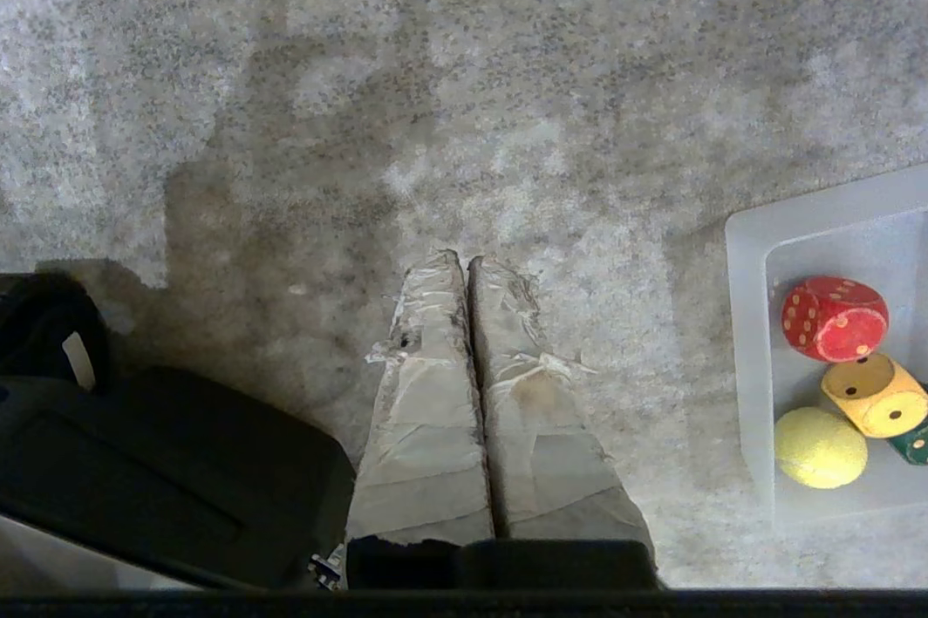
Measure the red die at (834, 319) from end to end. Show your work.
Actual size ≈ 6.3 cm
Edge pixels: (821, 361), (847, 279)
Size in pixels = sqrt((847 - 821)^2 + (361 - 279)^2) = 86 px
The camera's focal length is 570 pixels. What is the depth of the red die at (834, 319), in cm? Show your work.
Depth = focal length * actual size / size in pixels = 570 * 6.3 / 86 = 41.8 cm
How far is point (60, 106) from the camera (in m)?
0.398
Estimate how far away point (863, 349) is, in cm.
41.7
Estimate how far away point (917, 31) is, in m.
0.349
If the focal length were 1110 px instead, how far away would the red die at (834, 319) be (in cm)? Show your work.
Depth = focal length * actual size / size in pixels = 1110 * 6.3 / 86 = 81.3 cm
